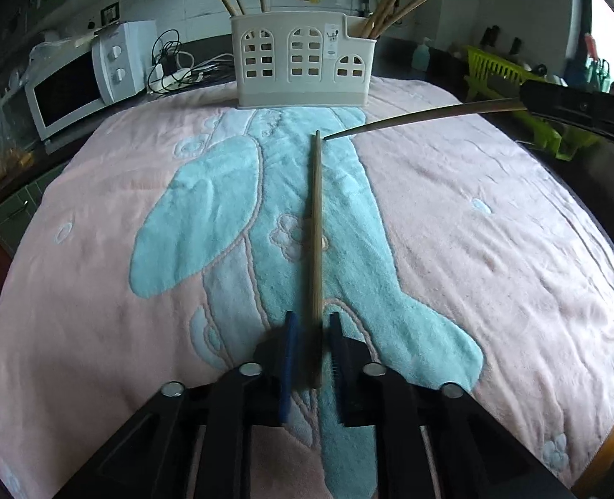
Estimate the camera's range to the surface at <288, 344>. In mm, please.

94

Find the distance between the surface at <452, 276> and the camera. In mm, please.

148

Checking: how far is the surface at <147, 282> from the surface at <253, 248>, in mm?

73

How much distance separates the camera from the surface at <253, 248>, in mm?

161

distance from camera to the surface at <147, 282>, in mm?

139

